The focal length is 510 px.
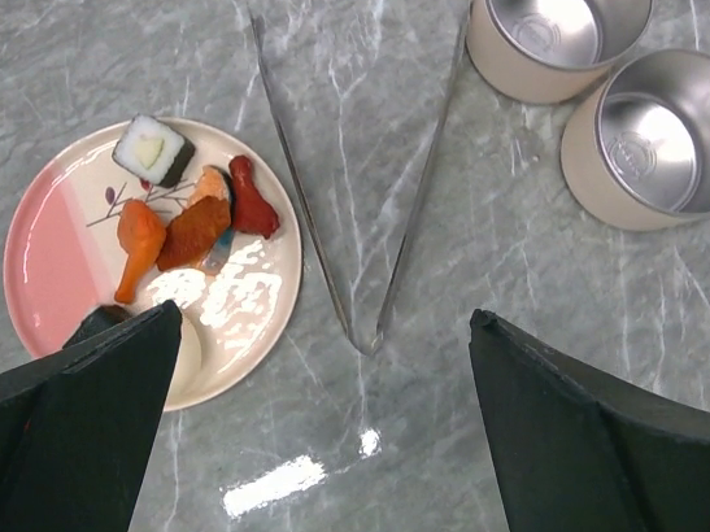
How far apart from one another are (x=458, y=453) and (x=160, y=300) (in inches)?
9.42

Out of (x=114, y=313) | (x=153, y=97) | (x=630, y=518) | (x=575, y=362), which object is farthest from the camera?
(x=153, y=97)

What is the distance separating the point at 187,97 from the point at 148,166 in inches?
2.90

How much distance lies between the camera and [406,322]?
0.374m

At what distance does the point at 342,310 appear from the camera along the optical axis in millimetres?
371

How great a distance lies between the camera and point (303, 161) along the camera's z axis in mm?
382

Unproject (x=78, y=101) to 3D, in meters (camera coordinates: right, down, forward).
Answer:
(-0.211, -0.125, 0.378)

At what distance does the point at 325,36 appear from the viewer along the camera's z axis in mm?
394

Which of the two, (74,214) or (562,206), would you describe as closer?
(74,214)

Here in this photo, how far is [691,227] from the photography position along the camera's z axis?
39.3cm

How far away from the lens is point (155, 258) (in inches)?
13.18

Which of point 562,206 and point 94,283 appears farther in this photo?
point 562,206

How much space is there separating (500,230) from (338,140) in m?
0.140

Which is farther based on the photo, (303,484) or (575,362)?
(303,484)

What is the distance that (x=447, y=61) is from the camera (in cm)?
39.7

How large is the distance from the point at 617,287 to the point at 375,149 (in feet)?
0.687

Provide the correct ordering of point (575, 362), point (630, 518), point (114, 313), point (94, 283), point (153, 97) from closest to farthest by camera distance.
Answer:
point (630, 518), point (575, 362), point (114, 313), point (94, 283), point (153, 97)

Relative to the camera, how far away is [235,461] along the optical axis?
1.170ft

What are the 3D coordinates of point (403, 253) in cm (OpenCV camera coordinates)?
(3.5, -0.9, 37.8)

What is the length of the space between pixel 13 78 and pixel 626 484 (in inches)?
18.22

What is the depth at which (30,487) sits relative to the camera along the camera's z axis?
8.0 centimetres

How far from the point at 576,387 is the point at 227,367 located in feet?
0.974

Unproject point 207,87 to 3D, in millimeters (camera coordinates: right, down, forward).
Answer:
(-114, -137, 385)
